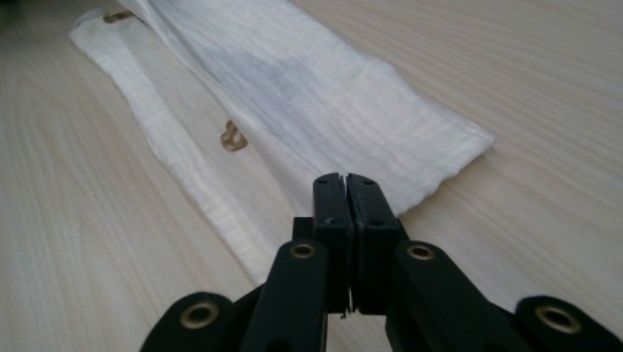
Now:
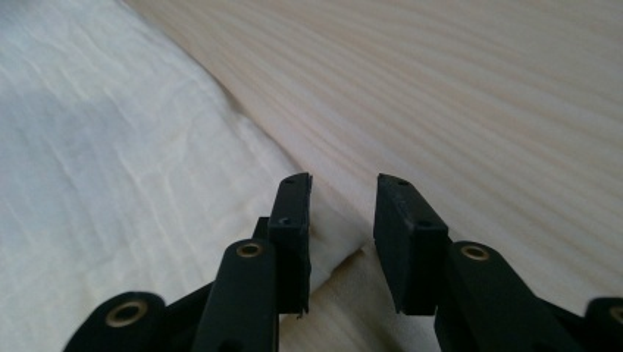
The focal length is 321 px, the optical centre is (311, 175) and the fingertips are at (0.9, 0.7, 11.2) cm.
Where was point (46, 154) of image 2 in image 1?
[263, 89]
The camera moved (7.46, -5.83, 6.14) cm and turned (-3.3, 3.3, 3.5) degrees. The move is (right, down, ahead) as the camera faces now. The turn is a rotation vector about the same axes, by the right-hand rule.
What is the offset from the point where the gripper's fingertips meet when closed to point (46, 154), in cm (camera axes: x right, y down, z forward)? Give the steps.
Same point in image 1: (263, 89)
Lens distortion: small
Corrected for the turn = (263, 89) rotated by (3.3, -3.3, -3.5) degrees = (237, 72)
Parallax in x = 237 − 46 = 191 px
Pixels from centre = 237 − 311 = -74 px
Depth = (focal length × move right − pixels from centre × move ahead) ÷ parallax = (321 × 7.46 − (-74) × 6.14) ÷ 191 = (2394.66 − (-454.36)) ÷ 191 = 2849.02 ÷ 191 = 14.9 cm
Right of the camera ≈ -12.5 cm
Down from the camera ≈ -1.0 cm
Offset = (right, down, depth) − fingertips = (-12.5, -1.0, 14.9) − (0.9, 0.7, 11.2) = (-13.4, -1.7, 3.7) cm
Would the fingertips close on that exact spot? no
